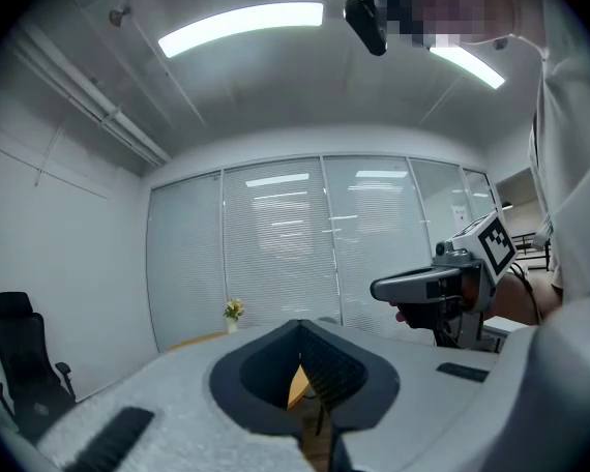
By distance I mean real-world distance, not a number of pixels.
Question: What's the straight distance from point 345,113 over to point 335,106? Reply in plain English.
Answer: Estimated: 0.18 m.

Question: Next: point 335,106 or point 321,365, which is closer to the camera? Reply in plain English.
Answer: That's point 321,365.

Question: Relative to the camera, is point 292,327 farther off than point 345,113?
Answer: No.

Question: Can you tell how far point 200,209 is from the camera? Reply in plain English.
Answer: 1.55 m, roughly.

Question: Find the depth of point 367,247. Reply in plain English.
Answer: 1.41 m or so.

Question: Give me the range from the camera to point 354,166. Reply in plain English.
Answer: Looks like 1.58 m.

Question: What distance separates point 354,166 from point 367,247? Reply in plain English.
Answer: Approximately 0.90 m.

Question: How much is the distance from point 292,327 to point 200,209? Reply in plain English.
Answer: approx 1.82 m

